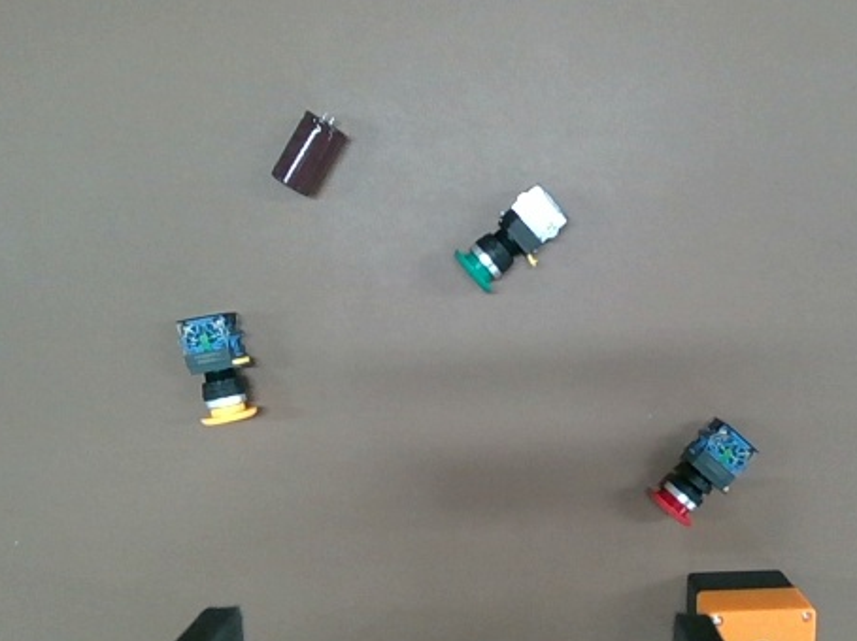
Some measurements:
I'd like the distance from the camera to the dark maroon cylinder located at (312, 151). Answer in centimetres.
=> 49.5 cm.
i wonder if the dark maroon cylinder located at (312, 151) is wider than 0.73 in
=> Yes.
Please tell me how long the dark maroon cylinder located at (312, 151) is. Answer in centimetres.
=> 5.4 cm.
